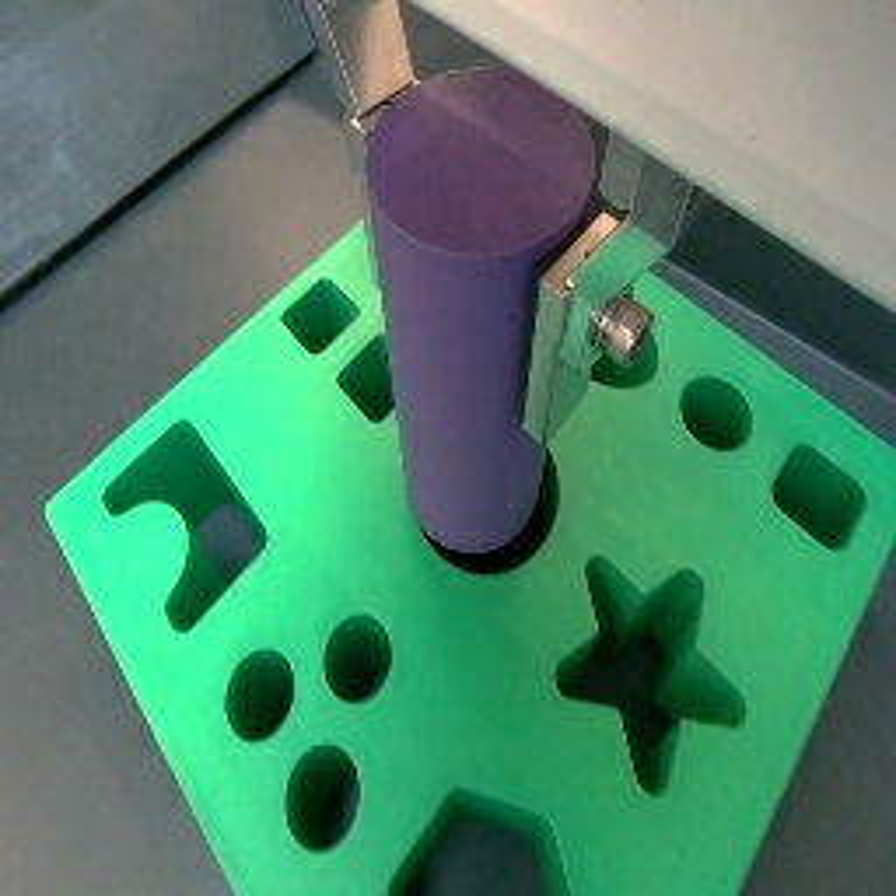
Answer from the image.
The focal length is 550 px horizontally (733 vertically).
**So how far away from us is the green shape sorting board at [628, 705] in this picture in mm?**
206 millimetres.

